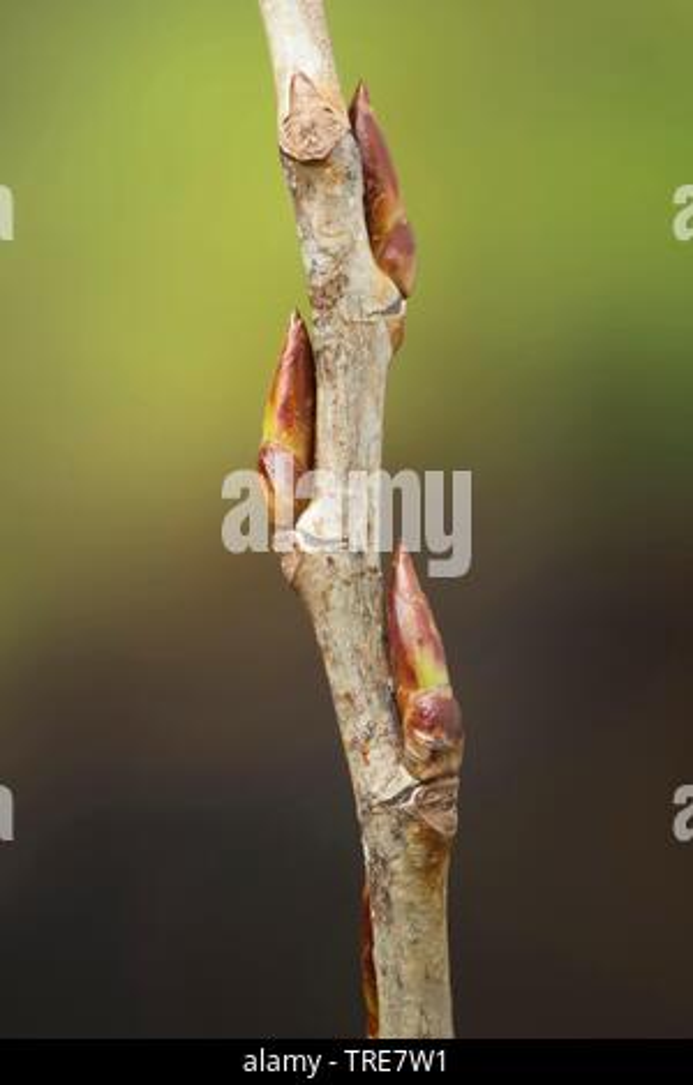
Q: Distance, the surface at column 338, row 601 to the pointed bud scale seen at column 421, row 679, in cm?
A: 0.7
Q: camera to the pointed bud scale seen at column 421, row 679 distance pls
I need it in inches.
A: 5.7
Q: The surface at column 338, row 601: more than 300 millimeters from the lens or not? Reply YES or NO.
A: NO
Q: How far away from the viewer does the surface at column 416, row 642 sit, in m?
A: 0.144
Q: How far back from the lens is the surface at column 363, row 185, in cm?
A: 14.6
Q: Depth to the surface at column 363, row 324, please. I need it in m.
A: 0.146
